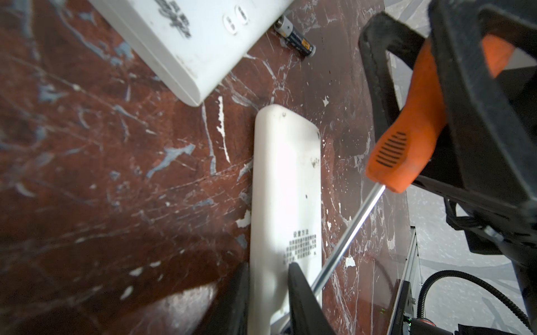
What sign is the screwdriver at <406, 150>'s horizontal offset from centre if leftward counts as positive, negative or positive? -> negative
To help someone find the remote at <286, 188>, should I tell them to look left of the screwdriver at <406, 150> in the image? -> yes
